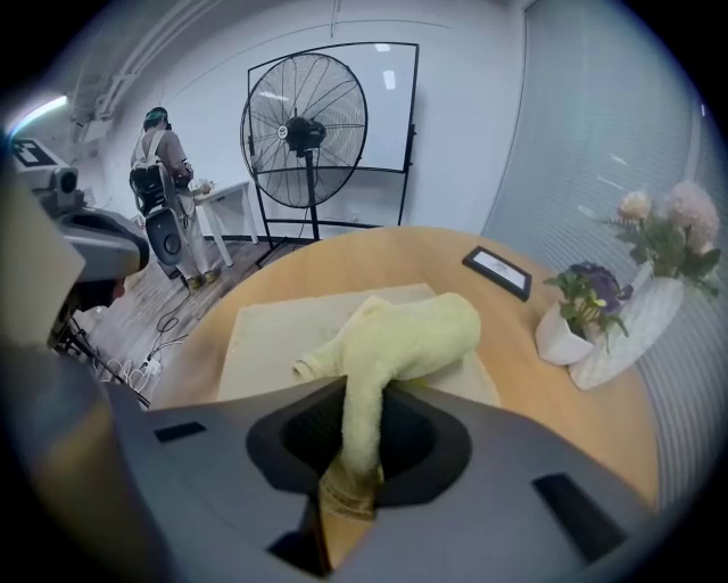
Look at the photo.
the pale beige book @ (298, 331) ↔ the yellow cloth @ (400, 336) distance: 9.6 cm
d_depth(the pale beige book @ (298, 331), the yellow cloth @ (400, 336)): 4.5 cm
deeper of the spot at pixel (345, 395) and the desk @ (226, 191): The desk @ (226, 191)
